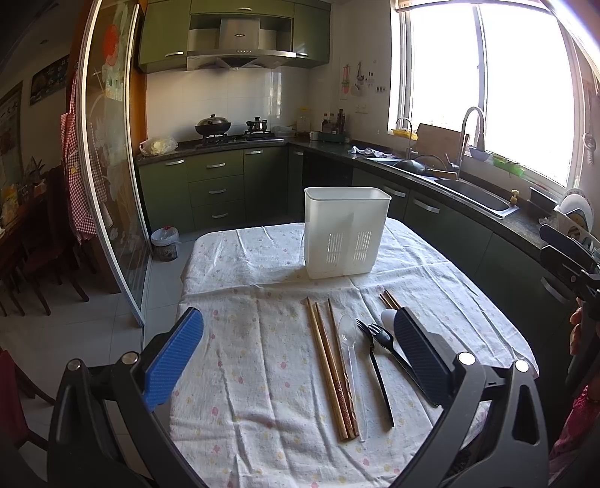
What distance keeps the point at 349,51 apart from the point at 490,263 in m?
2.100

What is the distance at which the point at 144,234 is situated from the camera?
157.2cm

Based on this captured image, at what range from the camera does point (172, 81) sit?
1561mm

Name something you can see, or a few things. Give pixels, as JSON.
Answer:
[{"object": "clear plastic spoon", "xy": [351, 360]}]

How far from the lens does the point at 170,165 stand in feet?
5.023

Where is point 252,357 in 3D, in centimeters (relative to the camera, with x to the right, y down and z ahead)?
(-6.1, 14.9, 28.2)

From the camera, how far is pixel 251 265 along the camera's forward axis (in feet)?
1.520

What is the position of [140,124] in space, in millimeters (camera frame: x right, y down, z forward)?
(-1406, -1083, 1498)

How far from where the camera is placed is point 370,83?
151.2 centimetres

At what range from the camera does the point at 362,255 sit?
42.0 cm

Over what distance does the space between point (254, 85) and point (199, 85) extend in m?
0.579

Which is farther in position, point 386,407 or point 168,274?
point 168,274

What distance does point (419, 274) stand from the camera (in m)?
0.441

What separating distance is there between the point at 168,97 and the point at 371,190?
2.283 metres

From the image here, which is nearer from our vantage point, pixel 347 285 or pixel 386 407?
pixel 386 407

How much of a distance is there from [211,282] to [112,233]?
954 mm

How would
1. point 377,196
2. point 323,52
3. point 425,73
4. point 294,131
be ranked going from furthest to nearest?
point 294,131 > point 323,52 > point 425,73 > point 377,196

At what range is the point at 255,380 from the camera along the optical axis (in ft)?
0.826
